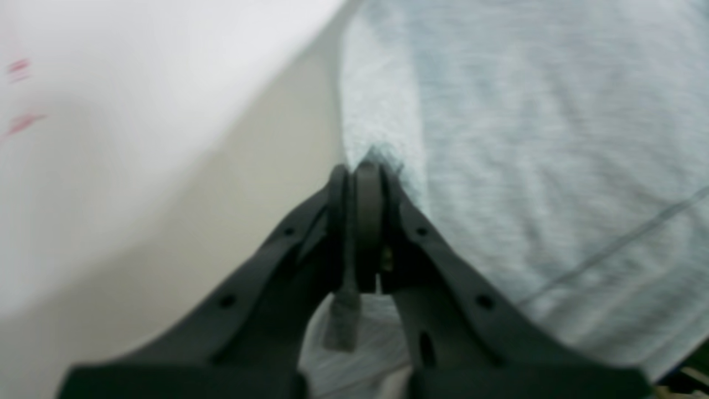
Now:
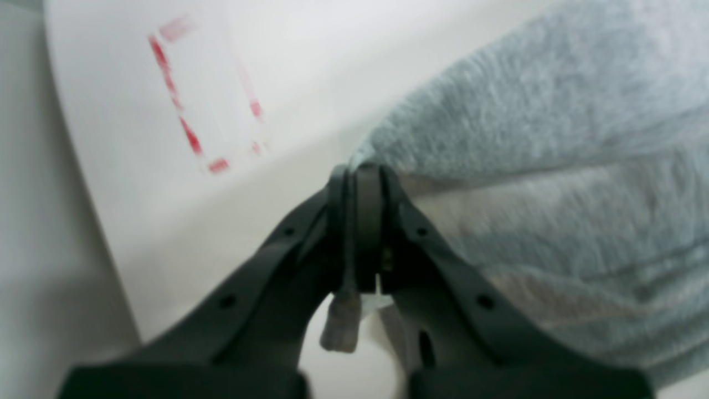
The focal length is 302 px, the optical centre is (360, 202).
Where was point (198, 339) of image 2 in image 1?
on the gripper
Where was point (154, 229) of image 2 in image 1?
out of view
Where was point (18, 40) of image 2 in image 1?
out of view
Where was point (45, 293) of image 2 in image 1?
out of view
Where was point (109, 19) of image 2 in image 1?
out of view
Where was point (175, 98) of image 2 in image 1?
out of view
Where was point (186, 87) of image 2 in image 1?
out of view
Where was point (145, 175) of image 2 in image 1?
out of view
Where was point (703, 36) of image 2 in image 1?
out of view
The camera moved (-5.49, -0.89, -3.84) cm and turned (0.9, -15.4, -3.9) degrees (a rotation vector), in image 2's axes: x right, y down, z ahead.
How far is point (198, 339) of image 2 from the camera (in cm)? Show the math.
Same point in image 1: it moves with the camera, so can't triangulate
Estimated depth ≈ 5.4 cm
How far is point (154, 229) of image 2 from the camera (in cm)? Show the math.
Same point in image 1: out of view, so can't triangulate
Estimated depth ≈ 31.2 cm
